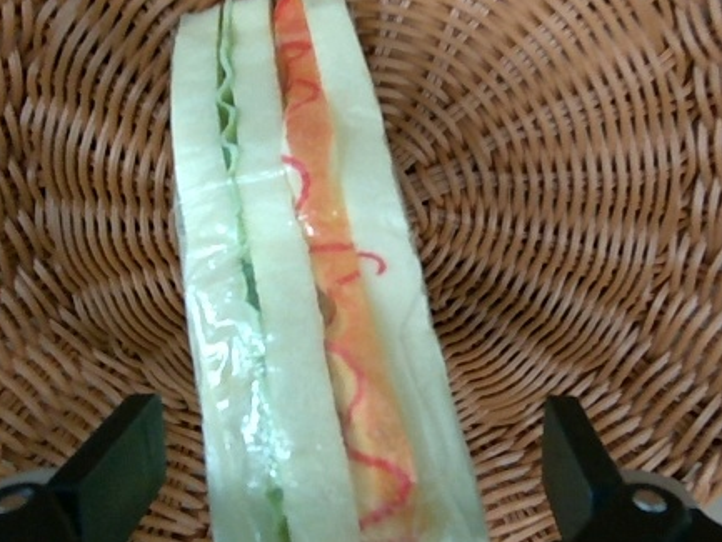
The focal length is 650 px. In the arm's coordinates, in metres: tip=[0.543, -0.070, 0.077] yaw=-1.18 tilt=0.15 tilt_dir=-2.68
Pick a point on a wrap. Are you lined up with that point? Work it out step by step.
Wrap: pixel (345, 466)
Spot straight below the gripper: (358, 405)
Error right in the picture ~ 0.001 m
Error up in the picture ~ 0.017 m (measured in the arm's xy plane; from this camera angle, the point appears below the landing spot)
Picture right, in the arm's axes = (cos(yaw), sin(yaw)) = (cos(-1.18), sin(-1.18)) = (0.381, -0.925)
Picture up, in the arm's axes = (-sin(yaw), cos(yaw)) = (0.925, 0.381)
Move = error right * picture right + error up * picture up = 0.001 * (0.381, -0.925) + 0.017 * (0.925, 0.381) = (0.016, 0.006) m
New position = tip + move = (0.543, -0.070) + (0.016, 0.006) = (0.559, -0.064) m
Distance to move = sqrt(0.016**2 + 0.006**2) = 0.017 m
Lined up (within 0.02 m)? 0.017 < 0.02, so yes
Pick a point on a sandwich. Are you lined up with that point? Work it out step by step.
Sandwich: pixel (310, 322)
Spot straight below the gripper: (358, 405)
Error right in the picture ~ -0.008 m
Error up in the picture ~ 0.037 m
Picture right, in the arm's axes = (cos(yaw), sin(yaw)) = (cos(-1.18), sin(-1.18)) = (0.381, -0.925)
Picture up, in the arm's axes = (-sin(yaw), cos(yaw)) = (0.925, 0.381)
Move = error right * picture right + error up * picture up = -0.008 * (0.381, -0.925) + 0.037 * (0.925, 0.381) = (0.031, 0.021) m
New position = tip + move = (0.543, -0.070) + (0.031, 0.021) = (0.574, -0.049) m
Distance to move = sqrt(0.031**2 + 0.021**2) = 0.037 m
Lined up (within 0.02 m)? 0.037 >= 0.02, so no
